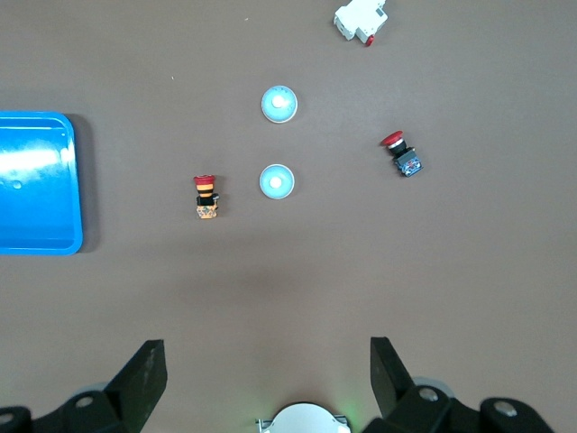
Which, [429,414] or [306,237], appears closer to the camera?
[429,414]

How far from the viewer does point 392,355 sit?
0.425 feet

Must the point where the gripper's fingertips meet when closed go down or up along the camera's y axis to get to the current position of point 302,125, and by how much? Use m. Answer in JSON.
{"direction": "up", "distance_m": 0.227}

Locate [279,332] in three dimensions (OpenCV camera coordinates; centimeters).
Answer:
(-2.1, 22.9, 69.9)

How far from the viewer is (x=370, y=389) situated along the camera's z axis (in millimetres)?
711

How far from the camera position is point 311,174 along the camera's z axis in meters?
0.65

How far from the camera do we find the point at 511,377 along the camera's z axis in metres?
0.69

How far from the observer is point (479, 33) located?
0.60m

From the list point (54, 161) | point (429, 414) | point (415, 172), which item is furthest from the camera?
point (54, 161)

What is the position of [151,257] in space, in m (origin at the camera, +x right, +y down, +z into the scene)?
(-0.272, 0.078, 0.683)

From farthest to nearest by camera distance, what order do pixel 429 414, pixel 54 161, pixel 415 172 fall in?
1. pixel 54 161
2. pixel 415 172
3. pixel 429 414

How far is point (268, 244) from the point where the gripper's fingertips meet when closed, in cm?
50.8

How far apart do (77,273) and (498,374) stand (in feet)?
2.85

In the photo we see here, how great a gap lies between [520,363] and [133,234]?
80.7cm

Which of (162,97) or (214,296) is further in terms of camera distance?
(214,296)

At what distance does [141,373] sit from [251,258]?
1.811 feet

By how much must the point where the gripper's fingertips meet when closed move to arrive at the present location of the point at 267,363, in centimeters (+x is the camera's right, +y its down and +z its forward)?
(-3.7, 23.9, 54.7)

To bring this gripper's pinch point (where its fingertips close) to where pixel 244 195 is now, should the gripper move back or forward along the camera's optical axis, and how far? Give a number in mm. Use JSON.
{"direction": "forward", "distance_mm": 493}

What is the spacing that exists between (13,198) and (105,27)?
0.37m

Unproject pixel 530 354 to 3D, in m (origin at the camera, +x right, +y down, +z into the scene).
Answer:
(0.476, 0.270, 0.686)

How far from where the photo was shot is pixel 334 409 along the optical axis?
722 millimetres

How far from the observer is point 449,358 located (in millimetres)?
694

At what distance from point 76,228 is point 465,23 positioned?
2.583 ft

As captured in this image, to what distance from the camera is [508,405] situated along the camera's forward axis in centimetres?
9.5

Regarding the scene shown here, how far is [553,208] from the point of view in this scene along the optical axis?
25.17 inches

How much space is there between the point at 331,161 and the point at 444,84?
0.782 ft
